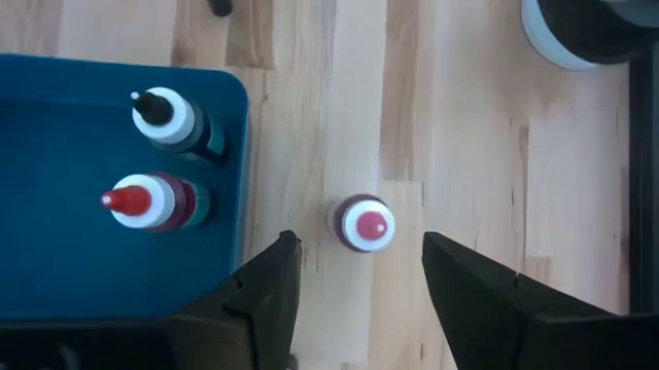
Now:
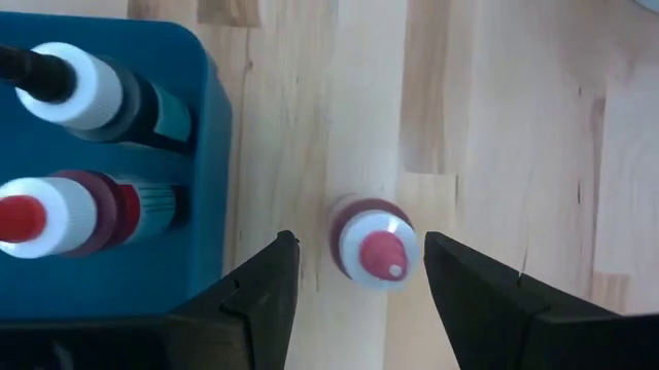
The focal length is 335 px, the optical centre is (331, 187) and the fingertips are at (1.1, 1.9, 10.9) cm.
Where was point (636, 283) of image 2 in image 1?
[556, 264]
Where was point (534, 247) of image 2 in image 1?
[482, 236]
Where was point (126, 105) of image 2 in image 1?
[194, 129]
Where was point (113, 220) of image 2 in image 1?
[182, 208]
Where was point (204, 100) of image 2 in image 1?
[244, 127]
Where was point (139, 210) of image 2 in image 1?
[194, 203]
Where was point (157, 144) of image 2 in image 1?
[206, 156]
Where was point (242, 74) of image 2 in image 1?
[260, 104]
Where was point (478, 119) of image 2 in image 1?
[438, 139]
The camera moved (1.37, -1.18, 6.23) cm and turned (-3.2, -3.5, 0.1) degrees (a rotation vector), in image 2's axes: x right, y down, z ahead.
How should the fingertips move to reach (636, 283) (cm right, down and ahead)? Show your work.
In image 1: (556, 264)
Lens distortion: small
Corrected for the turn = (556, 264) rotated by (3.2, 3.5, -0.1) degrees = (584, 247)
Parallax in x = 584 - 636 = -52 px
Pixels from centre = 584 - 331 = 253 px
Depth = (focal length * move right - pixels from centre * move ahead) / parallax = (335 * 1.37 - 253 * 6.23) / (-52) = (458.95 - 1576.19) / (-52) = -1117.24 / (-52) = 21.5 cm
Right of the camera: about 19.9 cm
Down from the camera: about 6.3 cm
From the fingertips = (right, down, depth) - fingertips = (19.9, 6.3, 21.5) - (1.1, 1.9, 10.9) = (18.8, 4.4, 10.6) cm
Between the fingers? no
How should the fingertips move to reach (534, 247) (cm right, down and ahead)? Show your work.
In image 1: (482, 236)
Lens distortion: small
Corrected for the turn = (482, 236) rotated by (3.2, 3.5, -0.1) degrees = (506, 218)
Parallax in y = 218 - 247 = -29 px
Pixels from centre = 218 - 187 = 31 px
Depth = (focal length * move down - pixels from centre * move ahead) / parallax = (335 * (-1.18) - 31 * 6.23) / (-29) = (-395.3 - 193.13) / (-29) = -588.43 / (-29) = 20.3 cm
Right of the camera: about 12.5 cm
Down from the camera: about 3.7 cm
From the fingertips = (right, down, depth) - fingertips = (12.5, 3.7, 20.3) - (1.1, 1.9, 10.9) = (11.4, 1.8, 9.4) cm
Between the fingers? no
